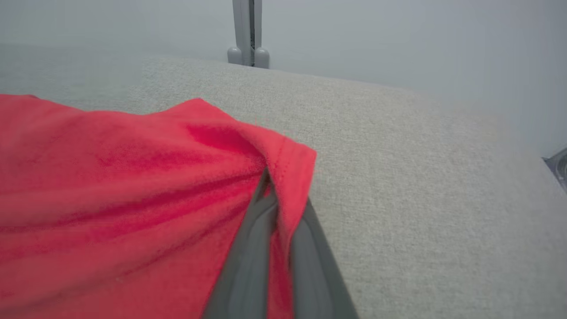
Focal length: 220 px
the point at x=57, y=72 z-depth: 25 centimetres
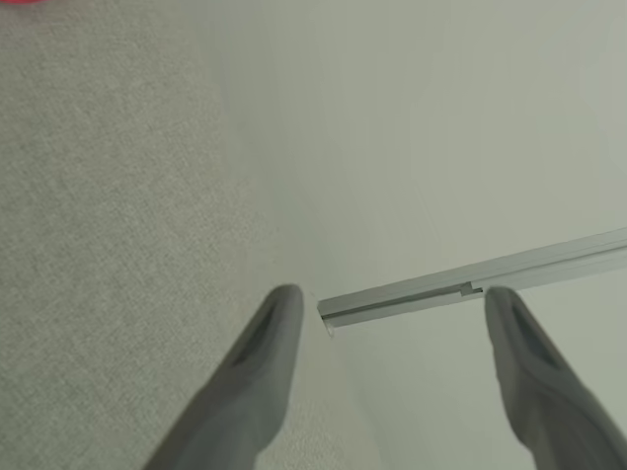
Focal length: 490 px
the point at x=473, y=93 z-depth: 62 centimetres
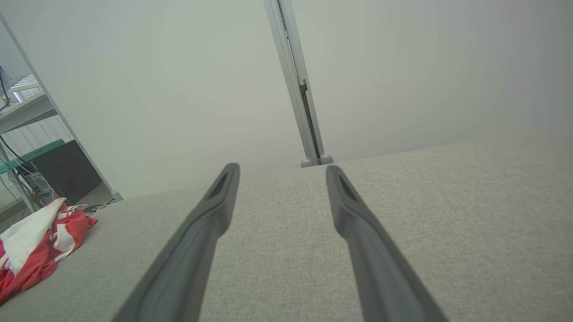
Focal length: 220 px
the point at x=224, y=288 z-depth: 24 centimetres
